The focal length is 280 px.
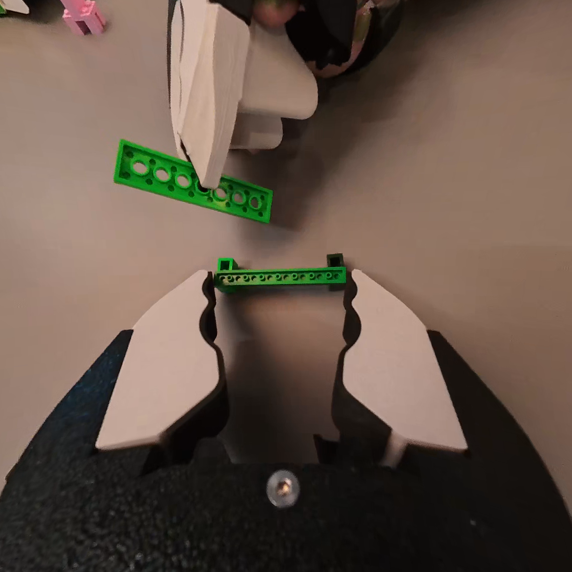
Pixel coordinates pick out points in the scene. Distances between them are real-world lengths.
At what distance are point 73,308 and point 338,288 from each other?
5.88 inches

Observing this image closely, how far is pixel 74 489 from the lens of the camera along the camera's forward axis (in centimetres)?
5.1

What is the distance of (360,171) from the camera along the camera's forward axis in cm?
16.6

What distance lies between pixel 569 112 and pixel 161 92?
254 mm

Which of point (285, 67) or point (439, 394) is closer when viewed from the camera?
point (439, 394)

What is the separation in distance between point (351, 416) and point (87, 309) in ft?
0.514

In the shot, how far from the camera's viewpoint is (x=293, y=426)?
0.418 feet

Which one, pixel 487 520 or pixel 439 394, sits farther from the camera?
pixel 439 394

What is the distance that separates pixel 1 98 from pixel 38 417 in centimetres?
25.1

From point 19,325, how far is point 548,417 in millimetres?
268

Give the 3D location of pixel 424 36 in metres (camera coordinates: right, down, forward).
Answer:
(0.090, -0.164, 0.192)

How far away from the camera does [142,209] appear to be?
174 millimetres

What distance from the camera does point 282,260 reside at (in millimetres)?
154

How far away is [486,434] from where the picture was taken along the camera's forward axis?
62mm

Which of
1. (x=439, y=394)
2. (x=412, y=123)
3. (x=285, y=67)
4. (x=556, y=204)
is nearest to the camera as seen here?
(x=439, y=394)

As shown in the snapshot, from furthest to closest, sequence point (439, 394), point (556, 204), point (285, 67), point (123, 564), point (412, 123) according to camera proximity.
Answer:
point (412, 123) > point (556, 204) > point (285, 67) > point (439, 394) > point (123, 564)

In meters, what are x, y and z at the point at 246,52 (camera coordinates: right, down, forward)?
(-0.014, -0.081, 0.100)

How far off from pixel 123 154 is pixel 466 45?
21.8 centimetres

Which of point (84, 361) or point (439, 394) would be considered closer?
point (439, 394)

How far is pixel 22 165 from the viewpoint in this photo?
0.198m

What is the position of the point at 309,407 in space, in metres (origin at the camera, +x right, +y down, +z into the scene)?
(0.011, 0.057, 0.129)

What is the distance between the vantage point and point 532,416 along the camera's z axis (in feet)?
0.391

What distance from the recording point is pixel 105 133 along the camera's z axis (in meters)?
0.198
